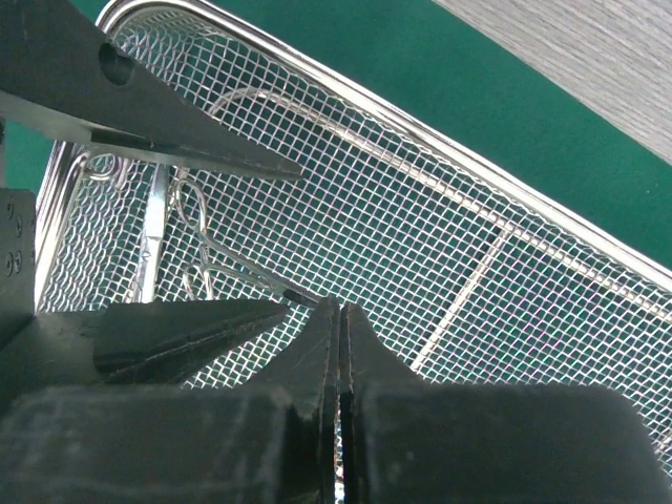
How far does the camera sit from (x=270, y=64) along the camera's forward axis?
0.21 m

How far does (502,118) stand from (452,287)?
8.7 centimetres

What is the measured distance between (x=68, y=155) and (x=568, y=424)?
177 millimetres

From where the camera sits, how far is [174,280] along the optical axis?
246 millimetres

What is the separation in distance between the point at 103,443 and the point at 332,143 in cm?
20.0

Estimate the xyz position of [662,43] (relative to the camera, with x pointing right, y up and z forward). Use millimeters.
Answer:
(148, 95, 201)

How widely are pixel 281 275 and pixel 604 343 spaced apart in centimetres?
17.7

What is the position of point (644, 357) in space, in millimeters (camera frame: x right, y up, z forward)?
(167, -57, 238)

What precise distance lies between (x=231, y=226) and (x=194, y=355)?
0.12 m

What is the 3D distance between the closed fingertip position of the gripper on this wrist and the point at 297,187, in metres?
0.10

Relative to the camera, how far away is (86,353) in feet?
0.37

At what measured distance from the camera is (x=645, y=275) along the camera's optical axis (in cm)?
16.2

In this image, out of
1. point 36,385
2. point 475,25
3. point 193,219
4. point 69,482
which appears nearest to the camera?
point 69,482

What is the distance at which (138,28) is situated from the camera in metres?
0.16

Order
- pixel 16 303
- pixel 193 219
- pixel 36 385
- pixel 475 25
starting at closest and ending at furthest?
pixel 36 385, pixel 16 303, pixel 475 25, pixel 193 219

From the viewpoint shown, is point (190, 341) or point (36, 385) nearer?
point (36, 385)

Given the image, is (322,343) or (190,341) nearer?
(322,343)

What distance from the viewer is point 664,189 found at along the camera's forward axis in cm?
21.7

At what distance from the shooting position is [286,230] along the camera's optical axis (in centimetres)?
23.4

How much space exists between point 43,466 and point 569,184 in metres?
0.24

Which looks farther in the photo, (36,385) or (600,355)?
(600,355)

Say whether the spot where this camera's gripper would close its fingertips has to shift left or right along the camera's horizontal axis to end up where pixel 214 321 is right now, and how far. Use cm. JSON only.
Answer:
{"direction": "left", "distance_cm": 3.7}

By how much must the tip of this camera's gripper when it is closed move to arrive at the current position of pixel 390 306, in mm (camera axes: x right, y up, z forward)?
(28, -9, 94)

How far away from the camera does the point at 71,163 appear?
16.4cm

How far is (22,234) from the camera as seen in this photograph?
5.05 inches

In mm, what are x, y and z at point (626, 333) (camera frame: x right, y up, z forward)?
(155, -43, 235)

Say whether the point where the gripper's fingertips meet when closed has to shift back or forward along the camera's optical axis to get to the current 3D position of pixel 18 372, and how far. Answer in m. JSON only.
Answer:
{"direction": "back", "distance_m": 0.047}
